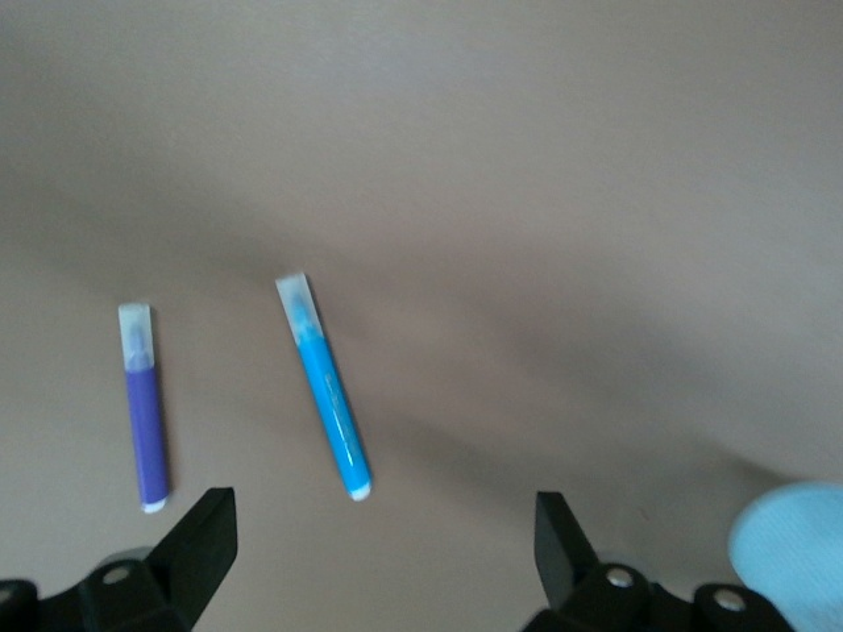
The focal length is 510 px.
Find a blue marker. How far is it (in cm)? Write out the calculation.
Position in the image: (327, 390)
Endpoints: (289, 275), (364, 498)
Size in pixels = √((364 - 289)² + (498 - 275)²) = 235 px
Actual size ≈ 13.6 cm
Depth = focal length × actual size / size in pixels = 510 × 13.6 / 235 = 29.5 cm
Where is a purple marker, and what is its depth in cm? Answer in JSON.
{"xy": [145, 421], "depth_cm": 29.3}
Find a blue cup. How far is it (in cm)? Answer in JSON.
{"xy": [790, 540], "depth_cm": 28.0}
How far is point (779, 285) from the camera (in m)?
0.243
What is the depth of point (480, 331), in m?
0.266
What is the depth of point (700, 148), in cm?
22.8
